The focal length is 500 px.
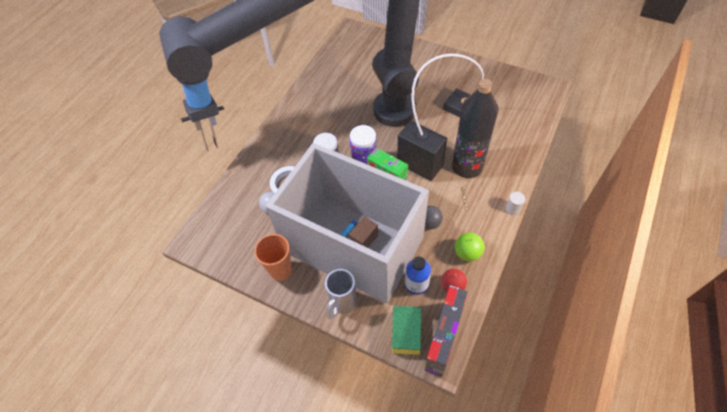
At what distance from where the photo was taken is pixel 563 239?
1966 mm

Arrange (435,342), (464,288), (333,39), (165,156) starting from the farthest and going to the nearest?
(165,156) → (333,39) → (464,288) → (435,342)

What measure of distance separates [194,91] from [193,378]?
105.3 centimetres

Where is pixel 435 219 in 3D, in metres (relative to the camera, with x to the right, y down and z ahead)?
(0.181, 0.033, 1.252)

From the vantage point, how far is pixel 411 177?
54.68 inches

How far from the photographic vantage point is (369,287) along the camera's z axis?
46.17 inches

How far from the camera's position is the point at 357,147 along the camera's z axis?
130.3cm

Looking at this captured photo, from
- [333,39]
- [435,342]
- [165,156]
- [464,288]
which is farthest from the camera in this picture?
[165,156]

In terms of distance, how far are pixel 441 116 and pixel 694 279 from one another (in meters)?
1.186

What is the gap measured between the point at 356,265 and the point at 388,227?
229mm

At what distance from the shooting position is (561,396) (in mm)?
1117

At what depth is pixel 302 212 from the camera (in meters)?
1.259

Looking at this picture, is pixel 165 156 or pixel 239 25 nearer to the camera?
pixel 239 25

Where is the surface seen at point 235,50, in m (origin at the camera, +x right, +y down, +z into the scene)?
(-0.679, -0.824, 2.647)

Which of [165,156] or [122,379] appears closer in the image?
[122,379]

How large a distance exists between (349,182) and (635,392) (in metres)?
1.232

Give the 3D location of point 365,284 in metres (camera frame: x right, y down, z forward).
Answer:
(0.005, 0.183, 1.166)

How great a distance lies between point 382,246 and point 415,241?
10.6 cm

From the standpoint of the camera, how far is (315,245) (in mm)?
1134

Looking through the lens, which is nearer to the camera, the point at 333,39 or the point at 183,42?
the point at 183,42

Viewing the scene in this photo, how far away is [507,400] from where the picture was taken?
1659 mm

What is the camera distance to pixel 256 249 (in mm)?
1164

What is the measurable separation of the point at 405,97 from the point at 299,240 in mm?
551
